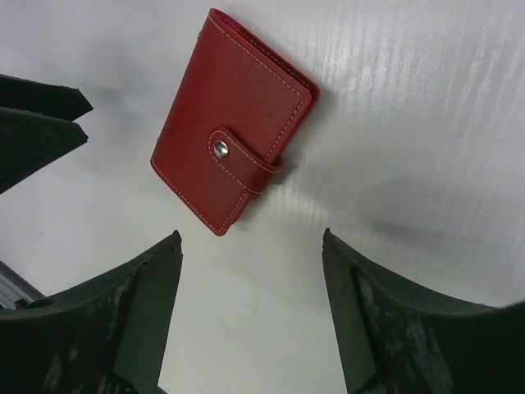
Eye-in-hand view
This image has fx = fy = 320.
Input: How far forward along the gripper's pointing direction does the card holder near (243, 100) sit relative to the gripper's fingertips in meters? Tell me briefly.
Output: Still 0.060 m.
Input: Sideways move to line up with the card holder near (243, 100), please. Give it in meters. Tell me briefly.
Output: Probably 0.004 m to the left.
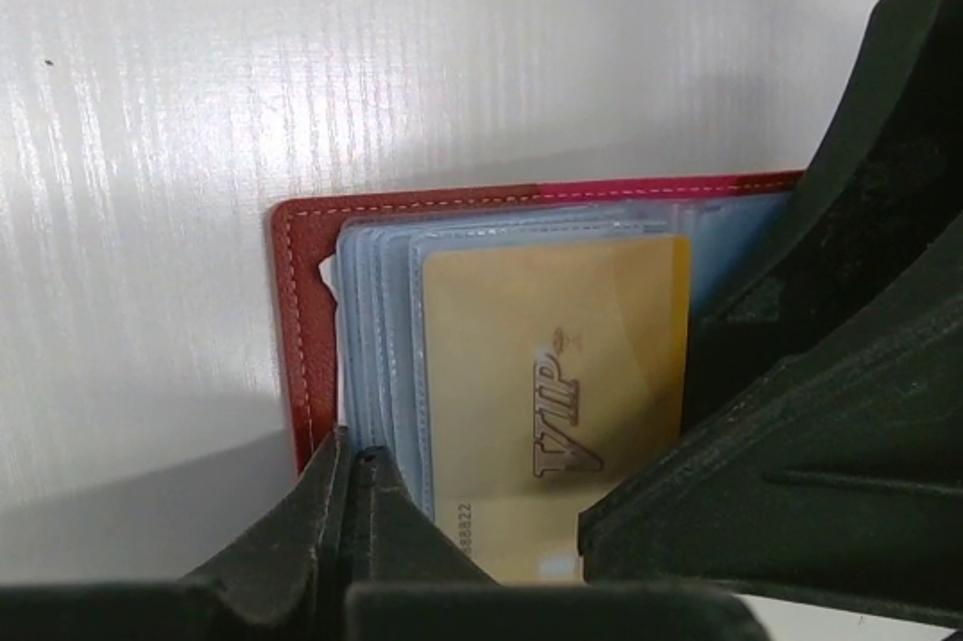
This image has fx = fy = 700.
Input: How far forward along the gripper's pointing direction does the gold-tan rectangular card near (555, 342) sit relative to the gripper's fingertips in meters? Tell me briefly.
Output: Still 0.014 m.
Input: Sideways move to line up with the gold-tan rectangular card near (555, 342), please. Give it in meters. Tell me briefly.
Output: Probably 0.039 m to the right.
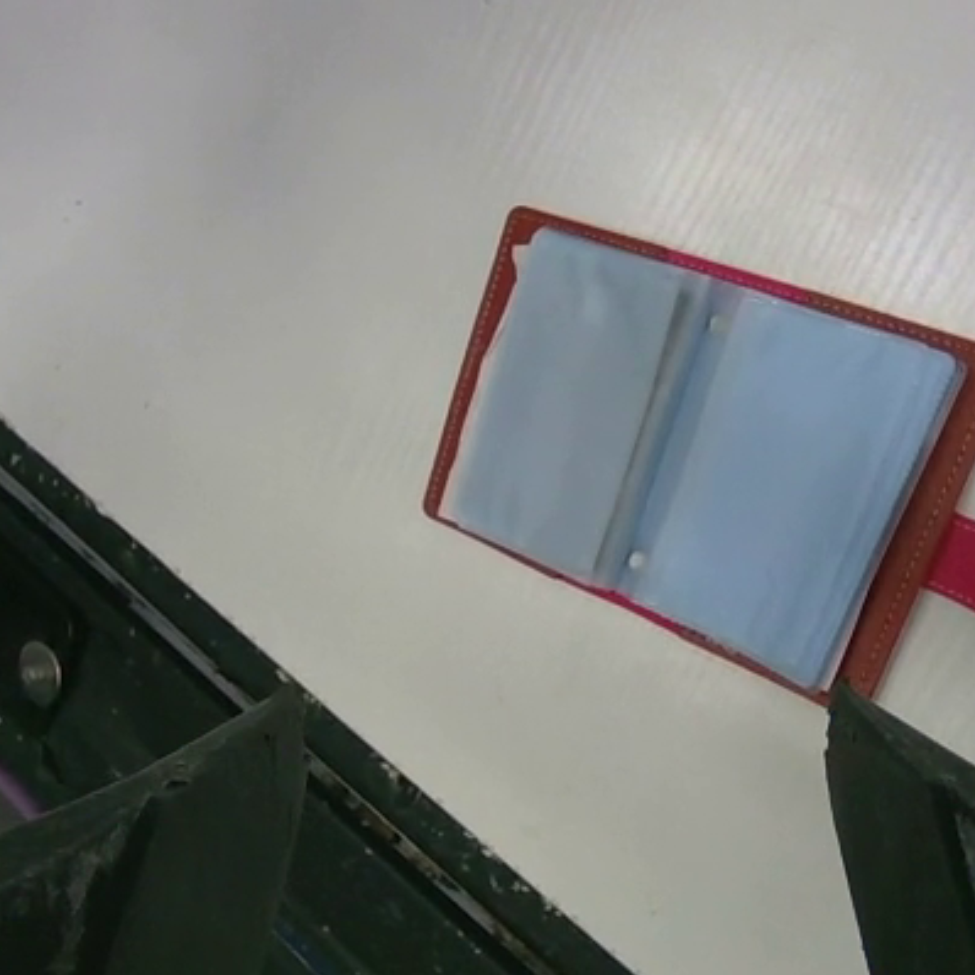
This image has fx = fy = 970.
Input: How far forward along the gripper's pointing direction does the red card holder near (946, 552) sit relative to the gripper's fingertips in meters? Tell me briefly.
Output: Still 0.088 m.
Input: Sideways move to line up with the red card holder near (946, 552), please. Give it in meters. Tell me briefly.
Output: Probably 0.097 m to the right.
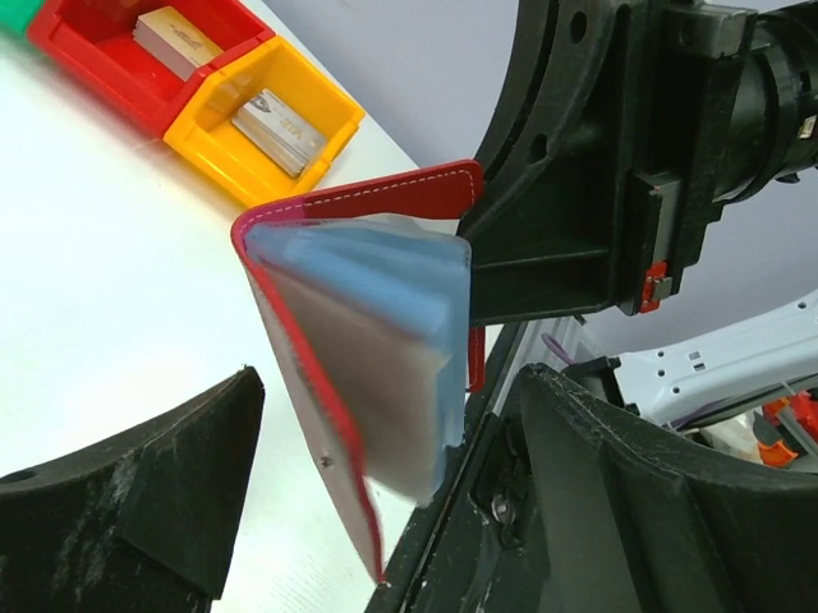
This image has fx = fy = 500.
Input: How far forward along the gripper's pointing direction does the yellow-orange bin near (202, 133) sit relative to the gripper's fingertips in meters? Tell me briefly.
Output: Still 0.315 m.
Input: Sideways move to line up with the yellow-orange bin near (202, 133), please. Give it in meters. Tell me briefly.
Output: Probably 0.176 m to the left.
